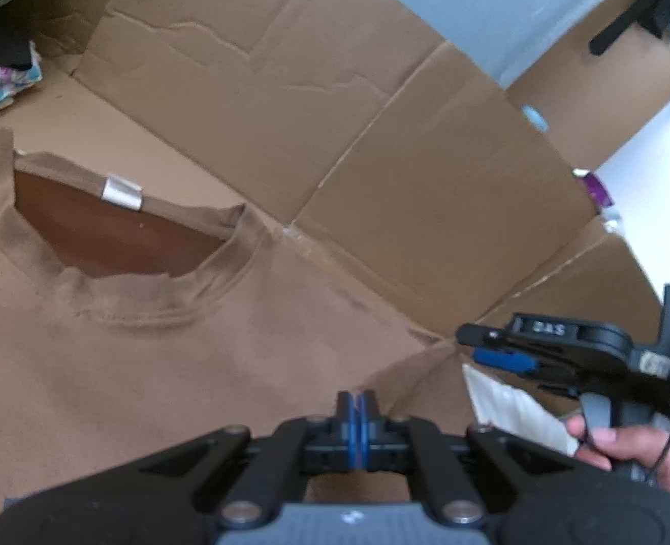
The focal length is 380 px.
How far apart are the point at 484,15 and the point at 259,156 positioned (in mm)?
256

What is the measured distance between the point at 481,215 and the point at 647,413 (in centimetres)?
22.0

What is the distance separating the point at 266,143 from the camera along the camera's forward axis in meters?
0.325

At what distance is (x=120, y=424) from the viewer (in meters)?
0.119

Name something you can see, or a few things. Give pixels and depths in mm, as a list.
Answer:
- brown t-shirt [163,360]: 151 mm

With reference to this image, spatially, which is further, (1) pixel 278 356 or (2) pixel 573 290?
(2) pixel 573 290

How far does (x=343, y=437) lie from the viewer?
0.100 metres

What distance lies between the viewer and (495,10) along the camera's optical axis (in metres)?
0.270

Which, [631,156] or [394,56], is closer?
[394,56]

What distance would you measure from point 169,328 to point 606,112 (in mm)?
739

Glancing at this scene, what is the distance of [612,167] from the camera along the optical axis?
1.772 feet

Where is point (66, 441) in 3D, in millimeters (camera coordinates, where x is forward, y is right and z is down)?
(100, -99, 57)

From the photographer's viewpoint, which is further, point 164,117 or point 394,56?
point 164,117

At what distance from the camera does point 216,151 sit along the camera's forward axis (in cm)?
33.3

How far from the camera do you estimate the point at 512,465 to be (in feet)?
0.217

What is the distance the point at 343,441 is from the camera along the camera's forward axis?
0.098m

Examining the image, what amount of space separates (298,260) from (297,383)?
0.349 ft

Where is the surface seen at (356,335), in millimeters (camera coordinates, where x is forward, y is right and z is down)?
(252, 15, 43)
